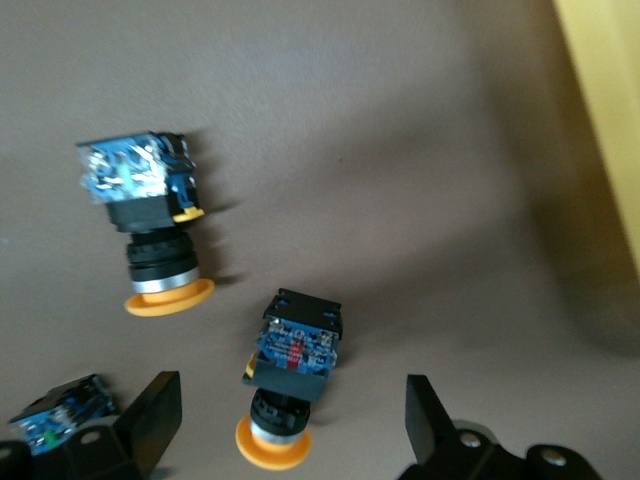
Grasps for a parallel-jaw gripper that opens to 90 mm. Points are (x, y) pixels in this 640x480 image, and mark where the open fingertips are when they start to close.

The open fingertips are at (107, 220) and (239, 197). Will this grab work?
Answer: Yes

